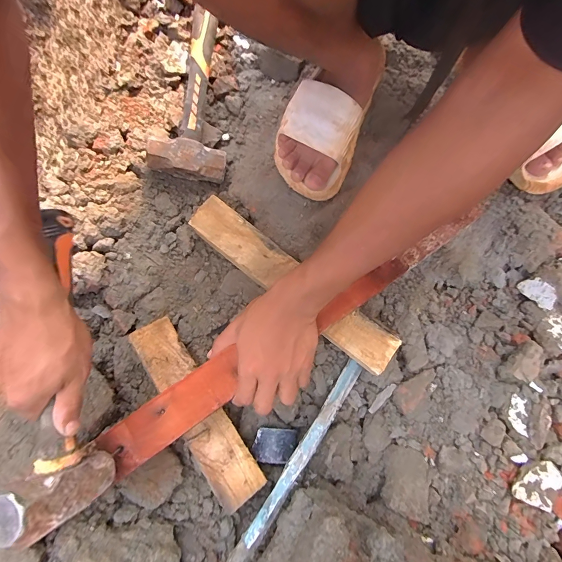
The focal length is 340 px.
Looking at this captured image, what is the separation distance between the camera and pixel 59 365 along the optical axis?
286 millimetres

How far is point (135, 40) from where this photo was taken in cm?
54.3

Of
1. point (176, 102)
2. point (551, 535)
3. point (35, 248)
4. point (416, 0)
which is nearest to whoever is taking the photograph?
point (35, 248)

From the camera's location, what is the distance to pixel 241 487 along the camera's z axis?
0.409 m

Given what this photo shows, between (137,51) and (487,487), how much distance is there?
2.632ft

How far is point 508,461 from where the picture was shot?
0.447m

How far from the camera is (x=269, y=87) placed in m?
0.580

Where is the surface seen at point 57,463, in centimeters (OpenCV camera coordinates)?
(-19.3, 15.7, 29.6)

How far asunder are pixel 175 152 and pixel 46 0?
217mm

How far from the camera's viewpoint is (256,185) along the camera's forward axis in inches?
20.45

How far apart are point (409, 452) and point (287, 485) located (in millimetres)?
175

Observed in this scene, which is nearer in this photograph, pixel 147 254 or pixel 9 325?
pixel 9 325

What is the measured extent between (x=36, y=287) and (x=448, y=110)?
34.2 cm

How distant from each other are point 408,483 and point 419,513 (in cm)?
3.3

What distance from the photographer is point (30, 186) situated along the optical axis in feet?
0.896

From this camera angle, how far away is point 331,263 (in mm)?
334

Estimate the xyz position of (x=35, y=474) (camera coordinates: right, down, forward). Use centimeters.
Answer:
(-20.9, 16.5, 29.2)

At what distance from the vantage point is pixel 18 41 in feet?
0.849

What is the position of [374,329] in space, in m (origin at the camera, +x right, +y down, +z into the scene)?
(0.118, 0.061, 0.435)

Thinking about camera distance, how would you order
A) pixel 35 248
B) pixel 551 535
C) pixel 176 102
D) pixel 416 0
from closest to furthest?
pixel 35 248 → pixel 416 0 → pixel 551 535 → pixel 176 102

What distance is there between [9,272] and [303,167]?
373 millimetres

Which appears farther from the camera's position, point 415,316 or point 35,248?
point 415,316

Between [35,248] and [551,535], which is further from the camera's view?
[551,535]
